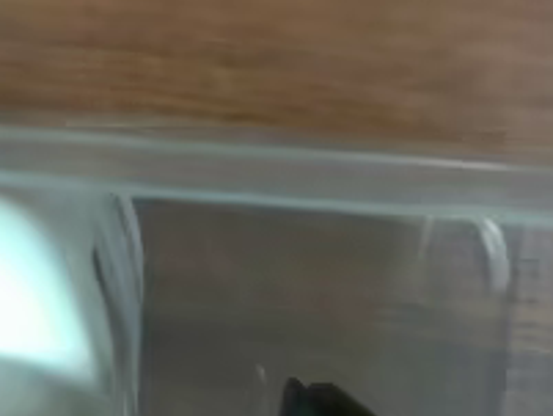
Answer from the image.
Is the spot at (1, 351) at less than 14 centimeters from the camera?
yes
Give me the depth of the spot at (235, 370).
20.5 centimeters
how far the spot at (526, 196) from the spot at (100, 150)
9.1 centimeters
How far from the camera would you say the spot at (309, 202) is?
20.0 centimeters
What's the distance to the spot at (526, 196) from the camera position?
20.7 centimeters
How far would I have to move to get from the spot at (1, 351) to the spot at (235, 370) in a straight line?
11.6 centimeters
